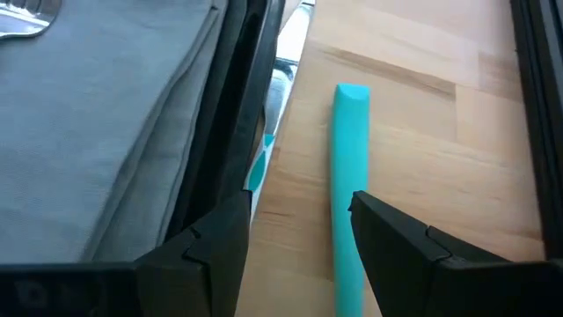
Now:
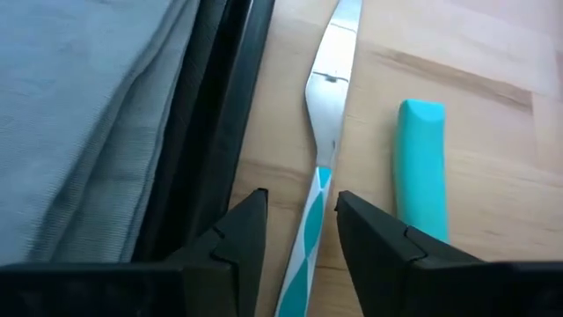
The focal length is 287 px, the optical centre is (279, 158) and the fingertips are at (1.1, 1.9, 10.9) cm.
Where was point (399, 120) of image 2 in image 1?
[334, 100]
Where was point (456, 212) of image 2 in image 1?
[383, 176]
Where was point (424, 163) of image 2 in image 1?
[350, 132]
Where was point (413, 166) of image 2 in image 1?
[341, 134]
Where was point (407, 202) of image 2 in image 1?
[336, 166]
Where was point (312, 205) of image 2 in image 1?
[256, 162]
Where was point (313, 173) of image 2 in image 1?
[260, 139]
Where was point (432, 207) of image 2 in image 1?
[355, 166]
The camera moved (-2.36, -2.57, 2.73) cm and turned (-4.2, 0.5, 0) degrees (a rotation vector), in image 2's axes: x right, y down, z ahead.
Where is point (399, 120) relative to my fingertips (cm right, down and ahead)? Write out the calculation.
Match in image 1: (334, 100)
Lens distortion: small
With the camera's turn undone = (334, 100) rotated by (4.2, -0.5, 0) degrees = (332, 78)
Disparity in x = 332 - 399 = -67 px
Pixels from centre = 332 - 279 = 53 px
Depth = (focal length × move right - pixels from centre × move ahead) / disparity = (287 × (-2.36) - 53 × 2.73) / (-67) = (-677.32 - 144.69) / (-67) = -822.01 / (-67) = 12.3 cm
Right of the camera = (x - centre x) × depth / focal length = (399 - 279) × 12.3 / 287 = 5.1 cm
Down from the camera = (y - centre y) × depth / focal length = (120 - 158) × 12.3 / 287 = -1.6 cm
From the fingertips = (right, down, depth) - fingertips = (5.1, -1.6, 12.3) - (1.1, 1.9, 10.9) = (4.0, -3.5, 1.4) cm
If I closed now, would that point be between the fingertips? no
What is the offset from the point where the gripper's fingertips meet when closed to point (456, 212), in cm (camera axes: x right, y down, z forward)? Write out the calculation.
Match in image 1: (383, 176)
Lens distortion: small
With the camera's turn undone = (383, 176) rotated by (4.2, -0.5, 0) degrees = (380, 155)
Disparity in x = 380 - 456 = -76 px
Pixels from centre = 380 - 279 = 101 px
Depth = (focal length × move right - pixels from centre × move ahead) / disparity = (287 × (-2.36) - 101 × 2.73) / (-76) = (-677.32 - 275.73) / (-76) = -953.05 / (-76) = 12.5 cm
Right of the camera = (x - centre x) × depth / focal length = (456 - 279) × 12.5 / 287 = 7.7 cm
Down from the camera = (y - centre y) × depth / focal length = (212 - 158) × 12.5 / 287 = 2.4 cm
From the fingertips = (right, down, depth) - fingertips = (7.7, 2.4, 12.5) - (1.1, 1.9, 10.9) = (6.6, 0.5, 1.6) cm
If I closed now, would that point be between the fingertips? no
